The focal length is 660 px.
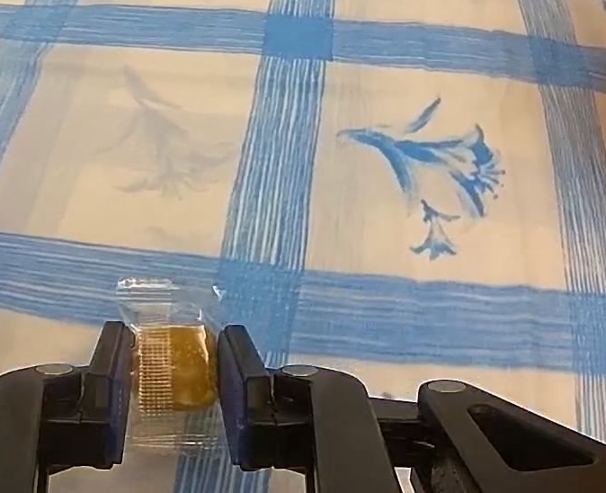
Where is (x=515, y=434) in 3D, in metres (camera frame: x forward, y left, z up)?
(0.086, -0.029, -0.026)

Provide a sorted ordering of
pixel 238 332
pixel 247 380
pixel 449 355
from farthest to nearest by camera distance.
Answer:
pixel 449 355
pixel 238 332
pixel 247 380

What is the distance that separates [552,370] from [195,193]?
130 mm

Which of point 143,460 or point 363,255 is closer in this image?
point 143,460

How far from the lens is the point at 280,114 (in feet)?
0.795

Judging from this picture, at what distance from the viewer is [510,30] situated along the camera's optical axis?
27.3cm

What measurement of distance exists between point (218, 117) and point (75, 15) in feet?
0.295

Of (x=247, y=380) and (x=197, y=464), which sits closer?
(x=247, y=380)

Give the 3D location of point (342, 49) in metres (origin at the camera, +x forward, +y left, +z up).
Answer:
(0.262, -0.017, 0.078)

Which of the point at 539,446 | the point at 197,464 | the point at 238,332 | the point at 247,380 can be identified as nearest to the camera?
the point at 539,446

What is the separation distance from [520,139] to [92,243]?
15.8 centimetres

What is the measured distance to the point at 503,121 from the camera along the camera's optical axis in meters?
0.246

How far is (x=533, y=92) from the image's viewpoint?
254 mm

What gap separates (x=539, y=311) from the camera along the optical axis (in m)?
0.205

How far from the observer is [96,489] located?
0.171 m

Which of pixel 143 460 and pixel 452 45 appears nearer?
pixel 143 460

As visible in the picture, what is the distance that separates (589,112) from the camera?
0.821 ft

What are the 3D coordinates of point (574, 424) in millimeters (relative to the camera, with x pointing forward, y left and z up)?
(187, -83, -54)

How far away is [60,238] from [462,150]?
0.470 ft

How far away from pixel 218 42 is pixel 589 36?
167mm

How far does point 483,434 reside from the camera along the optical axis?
8.2 centimetres

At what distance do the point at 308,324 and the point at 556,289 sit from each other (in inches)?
3.25

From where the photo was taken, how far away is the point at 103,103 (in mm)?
243
